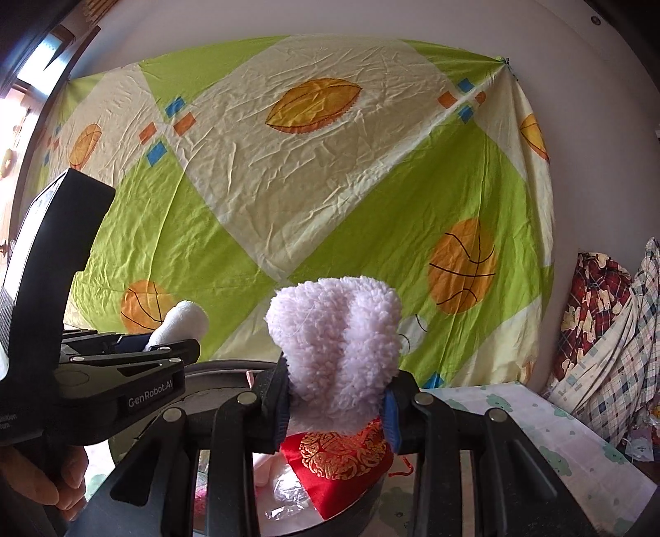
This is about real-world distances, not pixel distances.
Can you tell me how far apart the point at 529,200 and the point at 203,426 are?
1.806 ft

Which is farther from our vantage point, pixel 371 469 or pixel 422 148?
pixel 422 148

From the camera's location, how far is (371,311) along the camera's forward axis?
0.105 metres

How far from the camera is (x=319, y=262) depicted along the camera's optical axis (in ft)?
1.249

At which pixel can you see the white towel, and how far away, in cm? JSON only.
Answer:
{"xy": [182, 324], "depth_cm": 17.2}

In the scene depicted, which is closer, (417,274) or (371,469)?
(371,469)

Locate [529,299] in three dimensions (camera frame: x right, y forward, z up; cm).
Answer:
(35.8, 36.1, -2.7)

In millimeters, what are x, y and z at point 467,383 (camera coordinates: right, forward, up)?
(259, 412, -190)

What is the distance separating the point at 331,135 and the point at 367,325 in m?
0.347

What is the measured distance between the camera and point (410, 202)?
37.8 cm

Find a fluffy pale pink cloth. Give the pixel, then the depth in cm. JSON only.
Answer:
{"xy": [336, 343], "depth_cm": 10.2}

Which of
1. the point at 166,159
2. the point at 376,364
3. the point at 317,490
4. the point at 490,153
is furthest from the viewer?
the point at 490,153

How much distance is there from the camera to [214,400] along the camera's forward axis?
290 mm

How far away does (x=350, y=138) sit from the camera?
1.144 feet

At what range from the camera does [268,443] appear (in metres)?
0.066

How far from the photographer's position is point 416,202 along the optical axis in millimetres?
379

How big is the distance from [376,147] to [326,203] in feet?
0.408

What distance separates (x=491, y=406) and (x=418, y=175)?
0.402 meters

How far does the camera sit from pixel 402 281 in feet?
1.309
